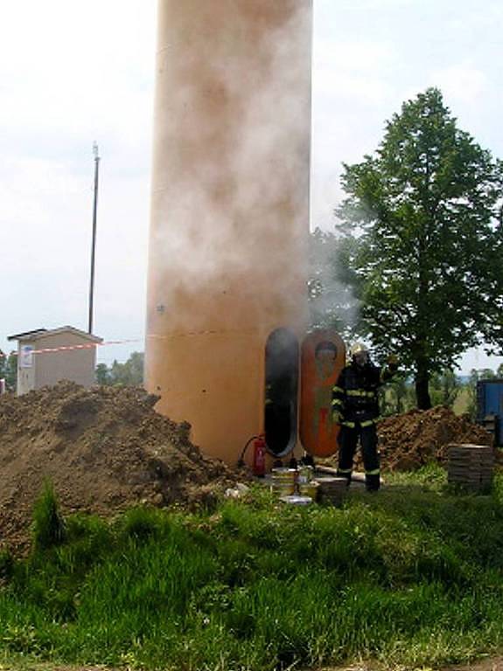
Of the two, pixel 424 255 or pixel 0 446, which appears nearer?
pixel 0 446

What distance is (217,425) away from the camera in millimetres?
10945

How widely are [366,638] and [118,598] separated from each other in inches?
65.9

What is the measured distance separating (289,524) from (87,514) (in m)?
1.66

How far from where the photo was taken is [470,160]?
73.7ft

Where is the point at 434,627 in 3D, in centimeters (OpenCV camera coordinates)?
(126, 201, 611)

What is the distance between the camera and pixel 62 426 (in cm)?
853

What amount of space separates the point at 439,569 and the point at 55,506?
3.07m

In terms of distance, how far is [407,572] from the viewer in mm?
6957

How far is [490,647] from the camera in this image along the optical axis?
592cm

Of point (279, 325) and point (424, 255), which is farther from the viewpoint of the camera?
point (424, 255)

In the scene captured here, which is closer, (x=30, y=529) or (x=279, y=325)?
(x=30, y=529)

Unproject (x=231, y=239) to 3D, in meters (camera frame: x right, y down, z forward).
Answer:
(-0.25, -1.18, 10.91)

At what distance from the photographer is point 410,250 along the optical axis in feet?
71.9

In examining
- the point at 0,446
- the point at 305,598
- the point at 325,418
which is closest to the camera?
the point at 305,598

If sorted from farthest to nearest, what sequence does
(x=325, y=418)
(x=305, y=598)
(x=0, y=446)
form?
(x=325, y=418)
(x=0, y=446)
(x=305, y=598)

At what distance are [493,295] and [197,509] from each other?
625 inches

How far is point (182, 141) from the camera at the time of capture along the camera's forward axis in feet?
36.4

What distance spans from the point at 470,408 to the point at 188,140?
18.0 metres

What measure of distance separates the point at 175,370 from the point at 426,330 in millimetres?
11187

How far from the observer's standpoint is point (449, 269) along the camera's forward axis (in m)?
21.9

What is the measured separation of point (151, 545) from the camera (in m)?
6.54

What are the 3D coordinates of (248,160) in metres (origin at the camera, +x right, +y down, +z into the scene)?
(-0.04, -2.16, 10.96)
